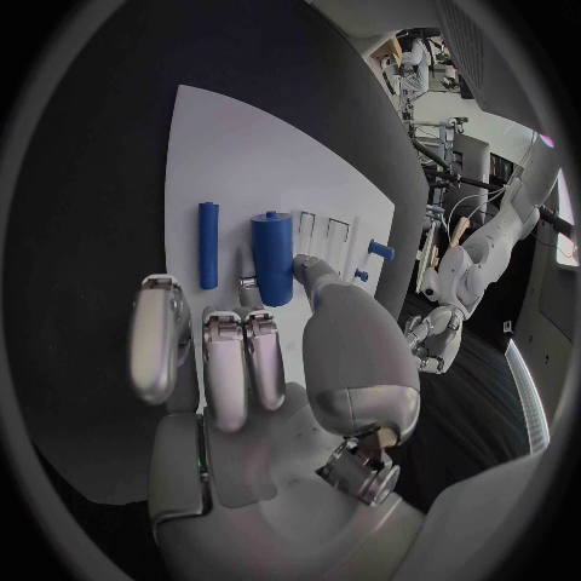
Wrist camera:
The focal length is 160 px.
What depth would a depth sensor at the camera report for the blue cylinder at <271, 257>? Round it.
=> about 0.12 m
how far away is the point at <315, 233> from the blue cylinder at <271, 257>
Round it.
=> about 0.07 m
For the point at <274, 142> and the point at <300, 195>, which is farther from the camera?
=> the point at <300, 195>
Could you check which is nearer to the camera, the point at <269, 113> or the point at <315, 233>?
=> the point at <269, 113>
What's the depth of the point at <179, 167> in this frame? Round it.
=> about 0.09 m
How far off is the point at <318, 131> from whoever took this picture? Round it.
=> about 0.14 m
